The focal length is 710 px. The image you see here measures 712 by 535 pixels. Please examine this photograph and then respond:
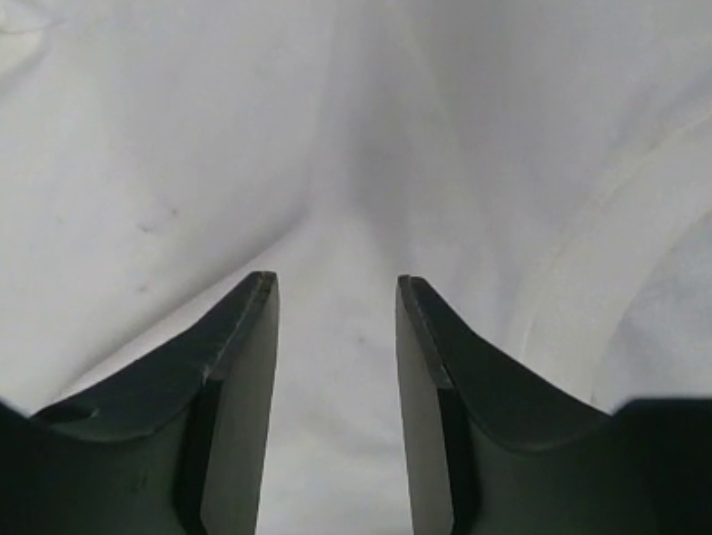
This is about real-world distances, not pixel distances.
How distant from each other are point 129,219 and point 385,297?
97 millimetres

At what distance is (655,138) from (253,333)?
0.122m

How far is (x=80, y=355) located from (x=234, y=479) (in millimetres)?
203

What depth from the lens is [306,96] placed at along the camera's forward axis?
8.26 inches

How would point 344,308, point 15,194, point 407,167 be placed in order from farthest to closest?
1. point 15,194
2. point 344,308
3. point 407,167

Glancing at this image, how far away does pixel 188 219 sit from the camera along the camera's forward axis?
0.240 meters

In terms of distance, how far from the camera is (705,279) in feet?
0.605

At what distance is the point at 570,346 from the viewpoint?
0.674ft

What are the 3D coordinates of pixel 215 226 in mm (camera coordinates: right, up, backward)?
(-47, 14, -237)

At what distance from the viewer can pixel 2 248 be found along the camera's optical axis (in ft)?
0.911

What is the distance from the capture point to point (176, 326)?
0.844ft

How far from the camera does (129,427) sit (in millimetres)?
70

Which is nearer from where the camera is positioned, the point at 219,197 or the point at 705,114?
the point at 705,114

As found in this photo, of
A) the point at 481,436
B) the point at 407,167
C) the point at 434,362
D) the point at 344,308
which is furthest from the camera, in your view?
the point at 344,308

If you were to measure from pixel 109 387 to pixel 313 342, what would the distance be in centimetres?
15.2

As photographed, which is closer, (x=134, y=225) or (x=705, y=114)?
(x=705, y=114)

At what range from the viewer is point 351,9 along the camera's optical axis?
196 millimetres

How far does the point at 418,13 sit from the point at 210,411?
142 millimetres

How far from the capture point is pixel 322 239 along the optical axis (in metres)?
0.224

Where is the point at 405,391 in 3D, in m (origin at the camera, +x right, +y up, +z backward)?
(0.009, -0.022, -0.128)

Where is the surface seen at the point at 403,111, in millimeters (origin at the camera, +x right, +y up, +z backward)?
(14, 45, -201)

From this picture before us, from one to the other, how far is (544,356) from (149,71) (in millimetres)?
153

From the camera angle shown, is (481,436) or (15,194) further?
(15,194)
